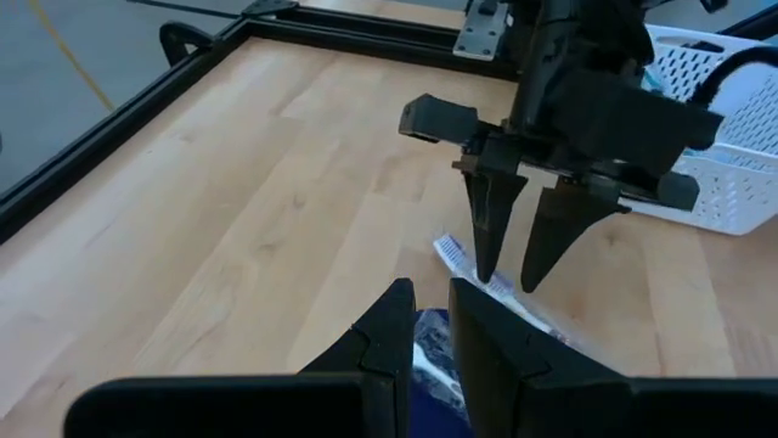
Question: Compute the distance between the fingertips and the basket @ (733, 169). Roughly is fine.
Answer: 29 cm

